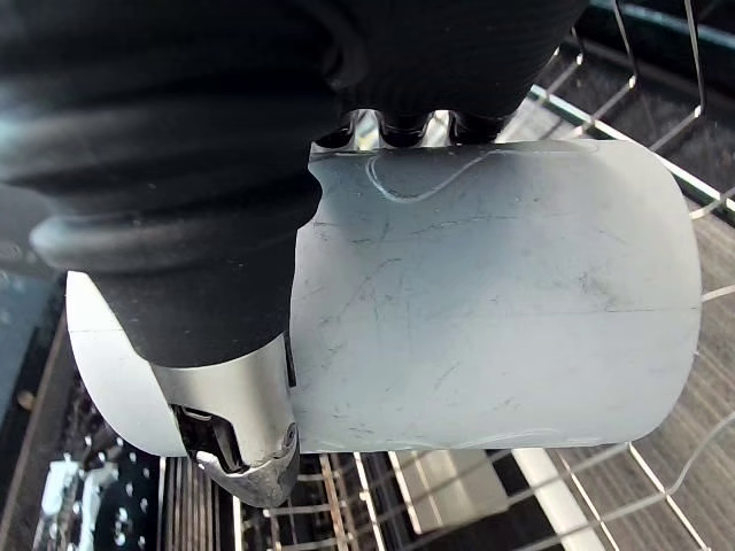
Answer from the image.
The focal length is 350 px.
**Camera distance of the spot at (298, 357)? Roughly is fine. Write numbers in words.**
Nine centimetres

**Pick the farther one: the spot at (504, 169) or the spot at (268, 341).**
The spot at (504, 169)

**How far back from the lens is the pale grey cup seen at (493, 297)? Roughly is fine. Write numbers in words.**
Eight centimetres

